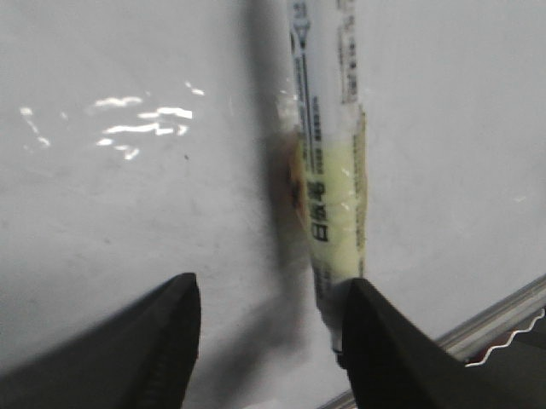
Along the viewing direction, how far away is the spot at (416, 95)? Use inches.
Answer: 6in from the camera.
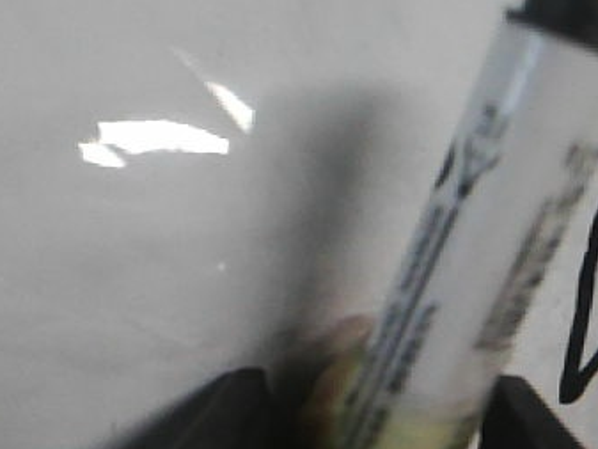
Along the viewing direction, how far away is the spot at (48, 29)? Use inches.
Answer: 4in from the camera.
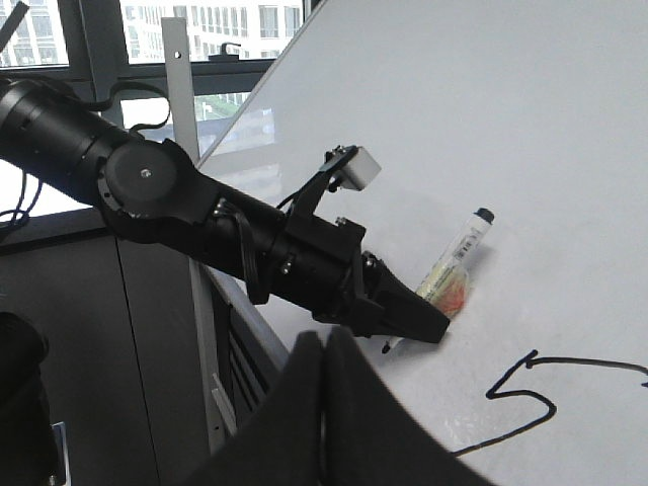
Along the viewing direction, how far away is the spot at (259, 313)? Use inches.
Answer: 21in from the camera.
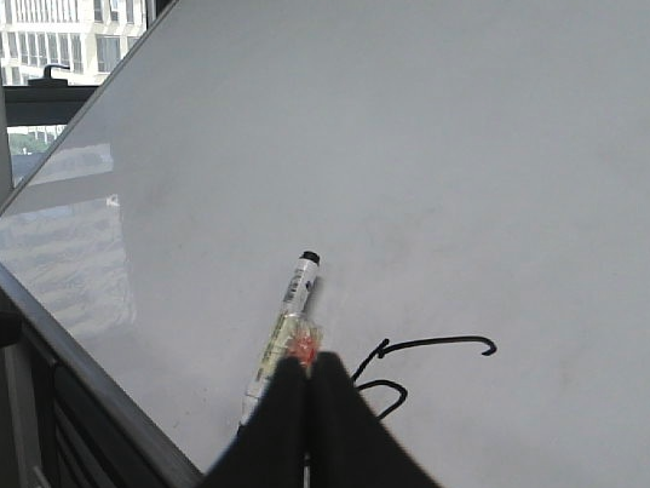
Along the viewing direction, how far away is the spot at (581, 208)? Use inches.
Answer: 14in from the camera.
